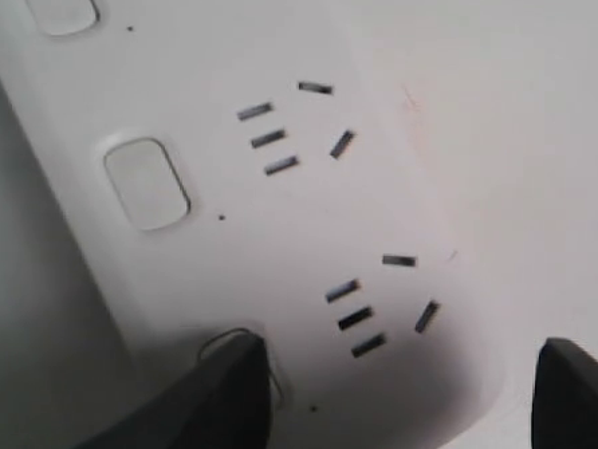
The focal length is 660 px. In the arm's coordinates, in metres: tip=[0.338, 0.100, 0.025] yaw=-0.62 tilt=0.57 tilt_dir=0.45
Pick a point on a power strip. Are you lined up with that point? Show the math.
Power strip: at (235, 185)
Where the gripper would land: (379, 408)
Offset right in the picture ≈ -0.030 m
Offset up in the picture ≈ 0.044 m
Picture right, in the arm's axes = (cos(yaw), sin(yaw)) = (cos(-0.62), sin(-0.62)) = (0.814, -0.581)
Picture up, in the arm's axes = (-sin(yaw), cos(yaw)) = (0.581, 0.814)
Move = offset right * picture right + offset up * picture up = -0.030 * (0.814, -0.581) + 0.044 * (0.581, 0.814) = (0.001, 0.053) m
New position = tip + move = (0.338, 0.100) + (0.001, 0.053) = (0.339, 0.153) m
Length of the move = sqrt(0.001^2 + 0.053^2) = 0.053 m
Lined up (within 0.02 m)? 0.053 >= 0.02, so no
